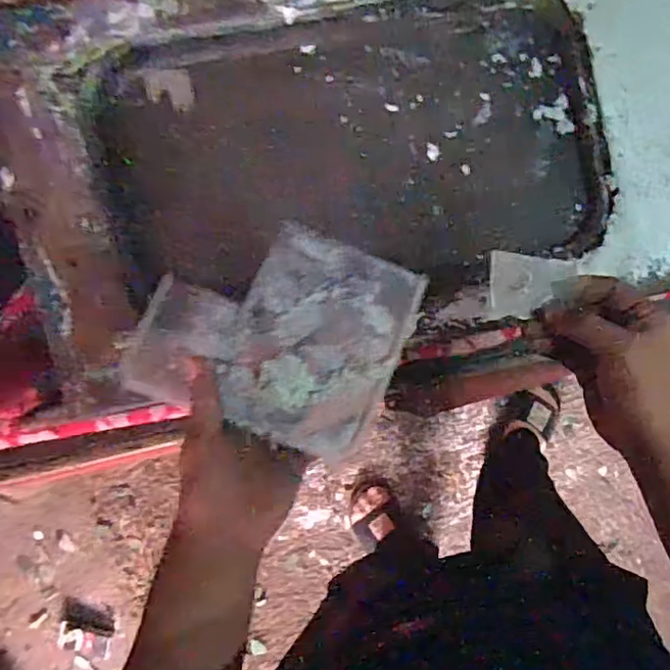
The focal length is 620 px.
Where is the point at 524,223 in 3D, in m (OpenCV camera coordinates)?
(0.189, -0.109, 0.597)

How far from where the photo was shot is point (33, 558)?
1.404m

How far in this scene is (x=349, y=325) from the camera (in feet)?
1.507

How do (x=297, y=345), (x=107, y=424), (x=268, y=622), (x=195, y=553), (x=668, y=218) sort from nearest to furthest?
(x=195, y=553) → (x=297, y=345) → (x=668, y=218) → (x=107, y=424) → (x=268, y=622)

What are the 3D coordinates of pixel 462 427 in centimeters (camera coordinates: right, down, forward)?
(27.4, 19.9, 127.4)

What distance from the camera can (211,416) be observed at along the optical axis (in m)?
0.418

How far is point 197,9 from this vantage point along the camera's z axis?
0.605m

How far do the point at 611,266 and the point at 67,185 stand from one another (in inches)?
19.35

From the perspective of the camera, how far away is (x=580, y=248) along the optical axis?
1.899 ft

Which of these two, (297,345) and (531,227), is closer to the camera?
(297,345)

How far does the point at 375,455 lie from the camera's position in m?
1.269

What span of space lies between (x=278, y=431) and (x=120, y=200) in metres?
0.292

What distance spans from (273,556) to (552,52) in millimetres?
1026

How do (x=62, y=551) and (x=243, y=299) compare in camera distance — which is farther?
(x=62, y=551)

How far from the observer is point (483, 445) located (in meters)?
1.266

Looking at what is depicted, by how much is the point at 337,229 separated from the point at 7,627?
1.259 metres

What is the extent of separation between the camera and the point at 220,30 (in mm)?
607

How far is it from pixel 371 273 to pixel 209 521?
20.7cm

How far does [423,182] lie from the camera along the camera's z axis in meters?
0.612

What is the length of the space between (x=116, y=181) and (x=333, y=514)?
845 mm

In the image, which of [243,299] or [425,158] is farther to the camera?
[425,158]

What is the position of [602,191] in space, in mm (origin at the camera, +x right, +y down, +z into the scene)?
(263, -140, 579)

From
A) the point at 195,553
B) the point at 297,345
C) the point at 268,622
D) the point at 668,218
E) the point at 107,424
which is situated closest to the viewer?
the point at 195,553
